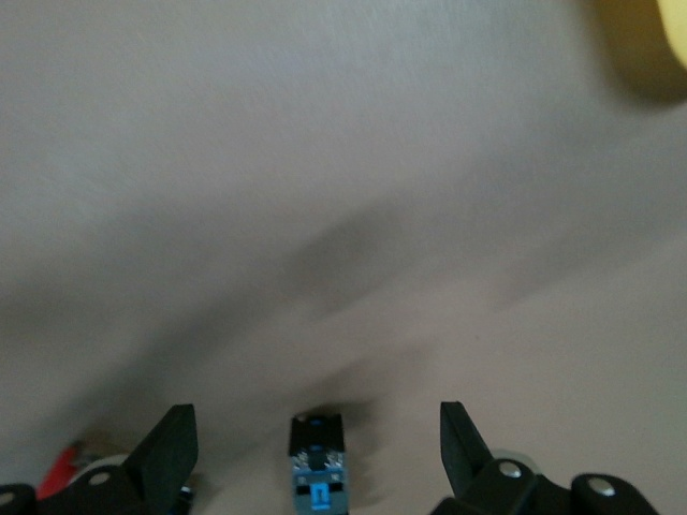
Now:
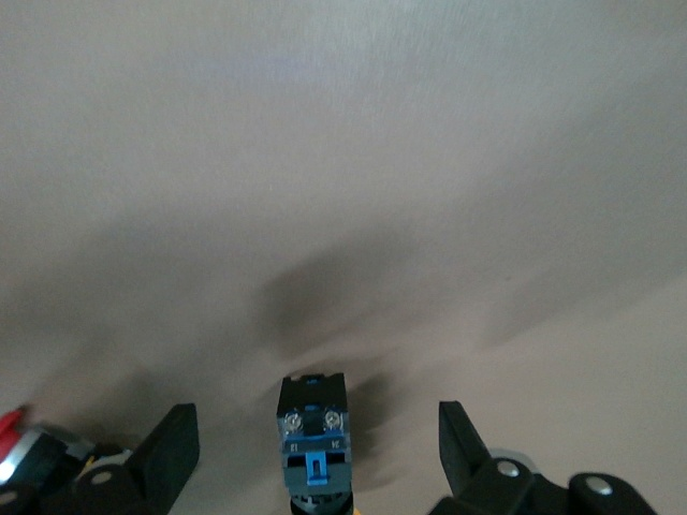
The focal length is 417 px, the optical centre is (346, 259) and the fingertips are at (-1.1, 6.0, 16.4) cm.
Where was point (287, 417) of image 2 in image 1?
[296, 455]
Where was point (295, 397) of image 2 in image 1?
[302, 437]
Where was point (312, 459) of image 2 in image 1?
[316, 489]
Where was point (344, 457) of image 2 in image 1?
[342, 486]
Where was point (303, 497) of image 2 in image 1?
out of view
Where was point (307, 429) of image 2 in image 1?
[312, 465]
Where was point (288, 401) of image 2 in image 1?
[296, 441]
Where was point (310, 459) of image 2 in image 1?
[315, 488]
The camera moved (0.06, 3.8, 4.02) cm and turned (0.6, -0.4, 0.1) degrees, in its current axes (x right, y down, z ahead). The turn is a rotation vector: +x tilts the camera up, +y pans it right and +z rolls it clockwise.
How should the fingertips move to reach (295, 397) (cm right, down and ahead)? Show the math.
Same point in image 1: (302, 437)
Lens distortion: small
Without the rotation = (302, 437) rotated by (-0.6, 0.4, -0.1) degrees = (305, 442)
Disparity in y = 442 - 397 = 45 px
Pixels from centre = 442 - 259 = 183 px
Depth = (focal length * move down - pixels from centre * move ahead) / disparity = (417 * 3.8 - 183 * 4.02) / 45 = (1584.6 - 735.66) / 45 = 848.94 / 45 = 18.9 cm
Right of the camera = (x - centre x) * depth / focal length = (295 - 346) * 18.9 / 417 = -2.3 cm
Down from the camera = (y - centre y) * depth / focal length = (397 - 259) * 18.9 / 417 = 6.3 cm
Offset = (right, down, depth) - fingertips = (-2.3, 6.3, 18.9) - (-1.1, 6.0, 16.4) = (-1.2, 0.3, 2.5) cm
Is that point where the fingertips would close? no
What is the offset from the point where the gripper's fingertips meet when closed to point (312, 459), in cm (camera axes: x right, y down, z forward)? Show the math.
Same point in image 1: (316, 489)
Lens distortion: small
Without the rotation = (316, 489) rotated by (-0.6, 0.4, -0.1) degrees = (319, 495)
Disparity in y = 495 - 459 = 36 px
Pixels from centre = 495 - 259 = 236 px
Depth = (focal length * move down - pixels from centre * move ahead) / disparity = (417 * 3.8 - 236 * 4.02) / 36 = (1584.6 - 948.72) / 36 = 635.88 / 36 = 17.7 cm
Right of the camera = (x - centre x) * depth / focal length = (312 - 346) * 17.7 / 417 = -1.4 cm
Down from the camera = (y - centre y) * depth / focal length = (459 - 259) * 17.7 / 417 = 8.5 cm
Offset = (right, down, depth) - fingertips = (-1.4, 8.5, 17.7) - (-1.1, 6.0, 16.4) = (-0.3, 2.5, 1.3) cm
Is that point where the fingertips would close? no
